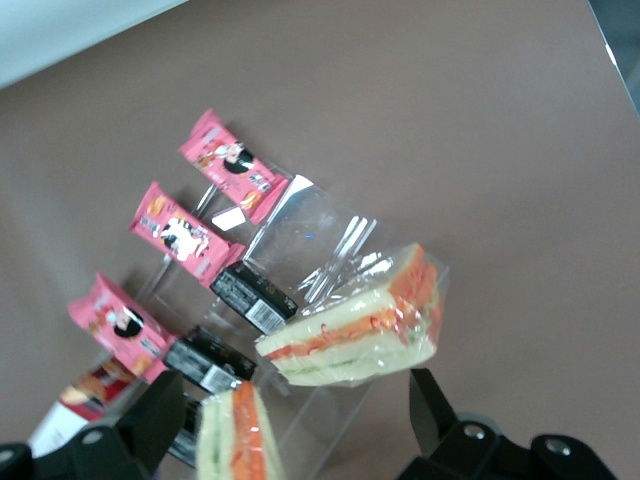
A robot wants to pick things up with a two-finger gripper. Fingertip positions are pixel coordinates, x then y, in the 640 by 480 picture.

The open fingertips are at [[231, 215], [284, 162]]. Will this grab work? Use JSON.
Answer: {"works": true}

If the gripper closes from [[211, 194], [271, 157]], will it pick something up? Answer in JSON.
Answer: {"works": true}

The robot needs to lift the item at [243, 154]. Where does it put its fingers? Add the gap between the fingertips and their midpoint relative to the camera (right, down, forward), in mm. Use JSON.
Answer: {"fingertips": [[213, 193], [256, 145]], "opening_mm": 72, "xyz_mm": [-99, -79, 427]}

